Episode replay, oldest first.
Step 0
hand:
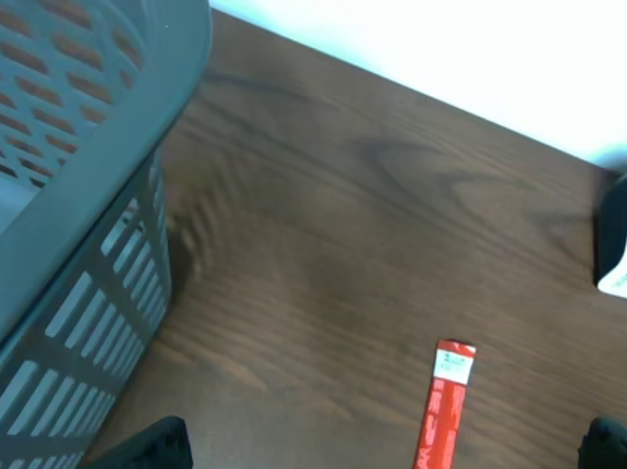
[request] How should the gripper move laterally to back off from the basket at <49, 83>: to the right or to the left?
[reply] right
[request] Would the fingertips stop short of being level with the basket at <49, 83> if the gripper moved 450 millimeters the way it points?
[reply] no
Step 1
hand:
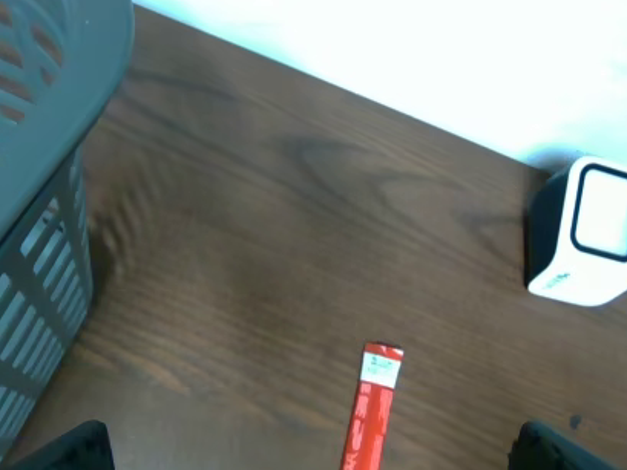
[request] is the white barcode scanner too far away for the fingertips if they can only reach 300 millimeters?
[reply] yes
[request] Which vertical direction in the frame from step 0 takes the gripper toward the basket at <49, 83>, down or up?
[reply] up
